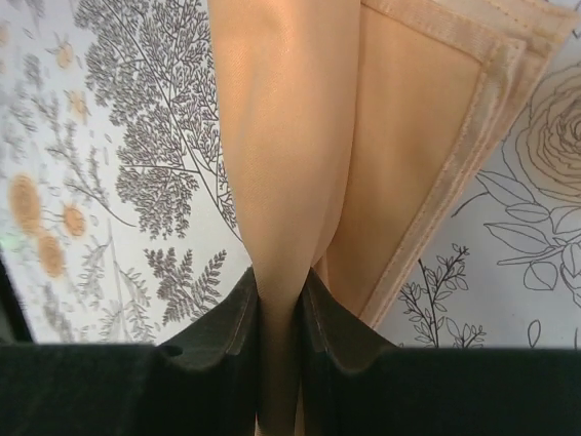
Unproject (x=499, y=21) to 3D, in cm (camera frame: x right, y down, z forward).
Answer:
(5.9, -5.6, 11.4)

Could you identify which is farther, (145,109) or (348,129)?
(145,109)

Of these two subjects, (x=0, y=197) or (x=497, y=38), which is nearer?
(x=497, y=38)

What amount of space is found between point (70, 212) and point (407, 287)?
20.0cm

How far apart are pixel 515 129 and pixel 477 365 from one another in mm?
105

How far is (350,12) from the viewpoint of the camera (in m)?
0.115

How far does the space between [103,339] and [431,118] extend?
22.0 centimetres

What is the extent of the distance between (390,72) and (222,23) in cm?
5.3

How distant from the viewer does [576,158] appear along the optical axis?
0.364ft

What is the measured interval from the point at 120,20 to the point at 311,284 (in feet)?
0.536

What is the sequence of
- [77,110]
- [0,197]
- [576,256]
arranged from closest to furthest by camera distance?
[576,256] → [77,110] → [0,197]

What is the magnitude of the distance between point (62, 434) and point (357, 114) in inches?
4.63

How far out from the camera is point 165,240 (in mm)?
199

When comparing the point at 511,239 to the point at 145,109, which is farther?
the point at 145,109

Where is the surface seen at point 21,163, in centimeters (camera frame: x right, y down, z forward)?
(-17.7, -3.6, 26.0)

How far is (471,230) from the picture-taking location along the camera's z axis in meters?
0.127

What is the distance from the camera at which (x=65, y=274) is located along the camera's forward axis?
251 millimetres

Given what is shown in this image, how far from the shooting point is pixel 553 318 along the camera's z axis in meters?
0.118

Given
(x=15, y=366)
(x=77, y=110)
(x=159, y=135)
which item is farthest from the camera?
(x=77, y=110)

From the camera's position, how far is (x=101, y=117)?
0.212m

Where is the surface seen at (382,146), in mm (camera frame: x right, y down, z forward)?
(29, -23, 127)

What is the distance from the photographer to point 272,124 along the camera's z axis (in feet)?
0.359

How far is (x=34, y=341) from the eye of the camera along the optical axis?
0.287 meters
